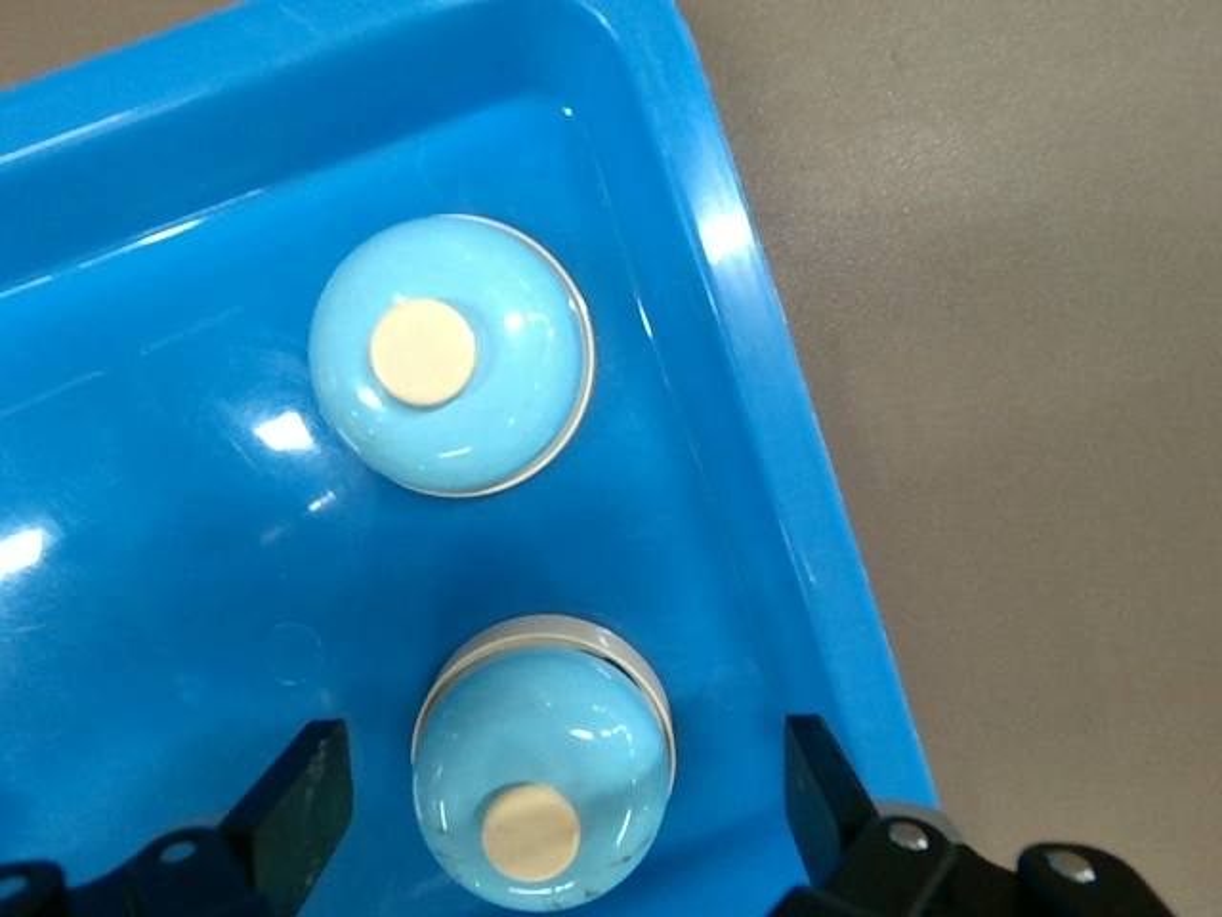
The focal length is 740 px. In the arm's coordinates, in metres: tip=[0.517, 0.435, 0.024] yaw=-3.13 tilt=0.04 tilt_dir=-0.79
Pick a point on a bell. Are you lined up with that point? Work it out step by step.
Bell: at (545, 784)
Spot straight below the gripper: (567, 730)
Gap right in the image: about -0.003 m
Gap up in the image: about -0.005 m
Image right, in the arm's axes = (cos(yaw), sin(yaw)) = (cos(-3.13), sin(-3.13)) = (-1.000, -0.012)
Image up, in the arm's axes = (-sin(yaw), cos(yaw)) = (0.012, -1.000)
Move = gap right * image right + gap up * image up = -0.003 * (-1.000, -0.012) + (-0.005) * (0.012, -1.000) = (0.003, 0.005) m
Goal = tip + move = (0.517, 0.435) + (0.003, 0.005) = (0.520, 0.440) m
Length of the move = sqrt(0.003^2 + 0.005^2) = 0.006 m
Lined up (within 0.02 m)? 0.006 < 0.02, so yes
